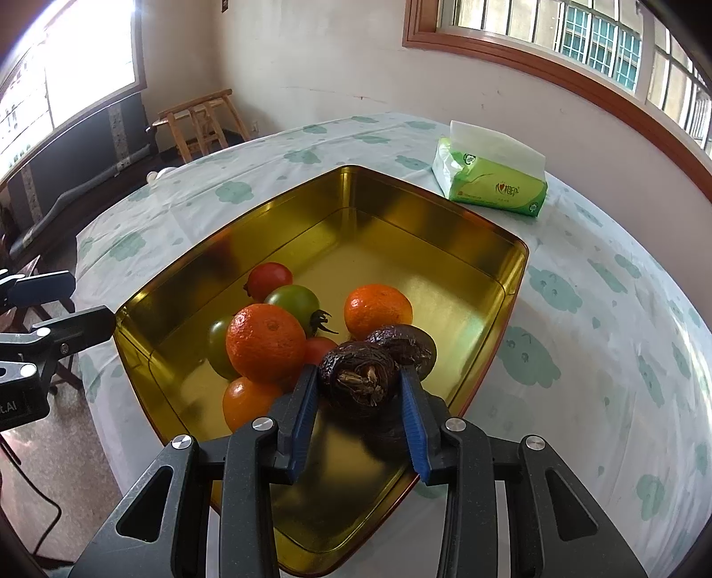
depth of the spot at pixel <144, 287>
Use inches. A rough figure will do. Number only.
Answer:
5
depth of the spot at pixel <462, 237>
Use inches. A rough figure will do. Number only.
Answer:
8
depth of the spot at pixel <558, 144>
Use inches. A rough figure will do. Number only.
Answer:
19
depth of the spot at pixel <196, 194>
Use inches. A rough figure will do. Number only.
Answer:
12
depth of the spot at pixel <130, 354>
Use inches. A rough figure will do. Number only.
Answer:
5
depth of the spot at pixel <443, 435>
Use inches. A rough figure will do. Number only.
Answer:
3
